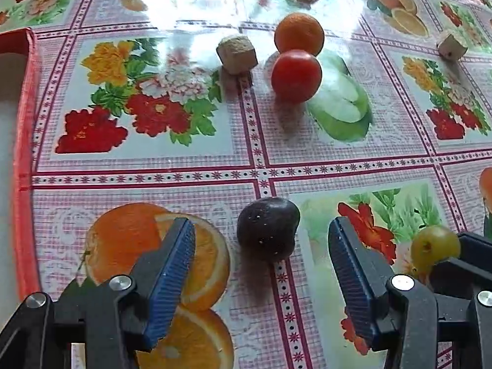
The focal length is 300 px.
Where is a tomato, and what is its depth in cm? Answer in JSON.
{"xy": [296, 76], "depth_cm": 16.8}
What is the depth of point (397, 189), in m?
0.168
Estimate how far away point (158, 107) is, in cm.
16.5
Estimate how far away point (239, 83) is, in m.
0.188
